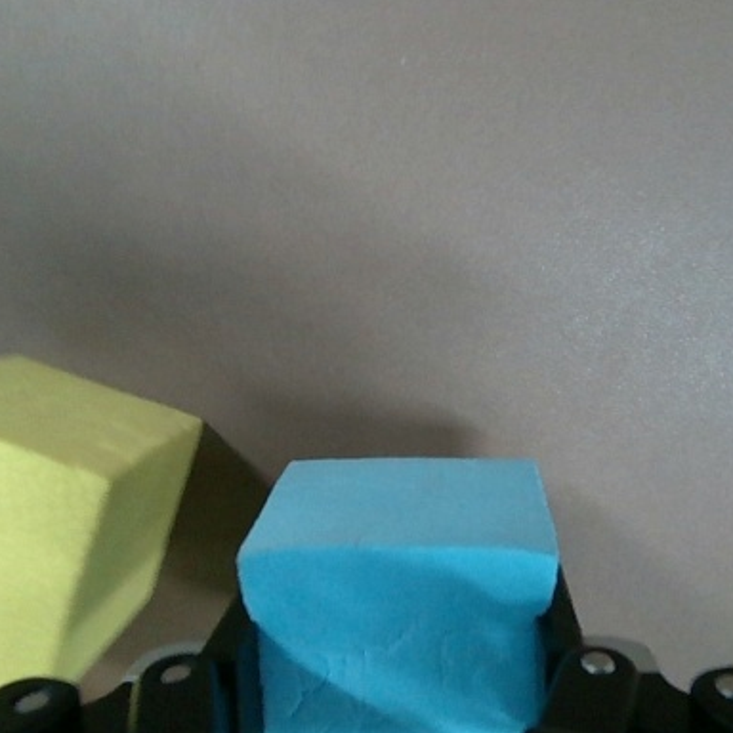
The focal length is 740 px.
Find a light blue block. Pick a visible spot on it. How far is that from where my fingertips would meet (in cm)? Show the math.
Where the fingertips would meet: pixel (406, 596), depth ≈ 16.4 cm
Light blue block: pixel (397, 577), depth ≈ 13.0 cm
Ahead = object depth − fingertip depth = 13.0 − 16.4 = -3.4 cm
Right of the fingertips ≈ 0.1 cm
Down from the fingertips ≈ -1.6 cm
Distance = √(ahead² + right² + down²) = √((-3.4)² + 0.1² + (-1.6)²) = 3.8 cm
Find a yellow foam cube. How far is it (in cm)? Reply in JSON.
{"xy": [12, 487], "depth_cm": 15.9}
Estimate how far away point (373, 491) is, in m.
0.156
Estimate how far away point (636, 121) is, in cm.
21.6
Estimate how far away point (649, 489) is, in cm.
22.3
